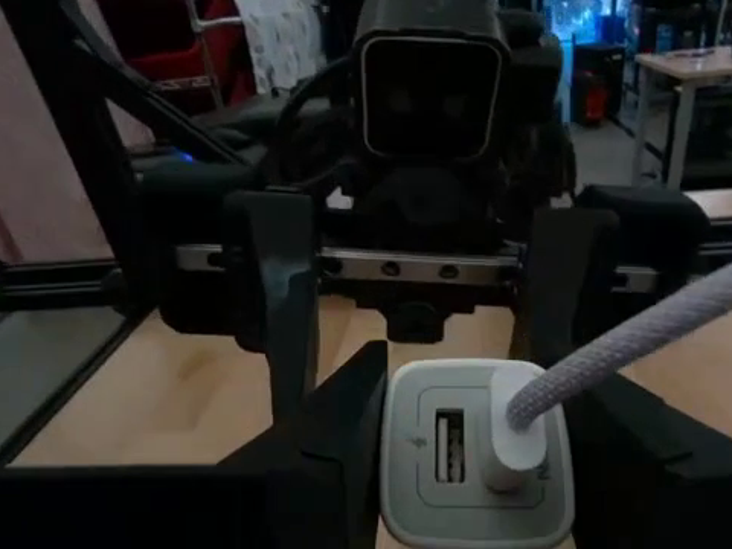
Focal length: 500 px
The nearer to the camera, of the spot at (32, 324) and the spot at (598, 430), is the spot at (598, 430).
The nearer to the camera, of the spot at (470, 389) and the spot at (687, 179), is the spot at (470, 389).
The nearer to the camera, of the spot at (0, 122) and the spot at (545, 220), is the spot at (545, 220).
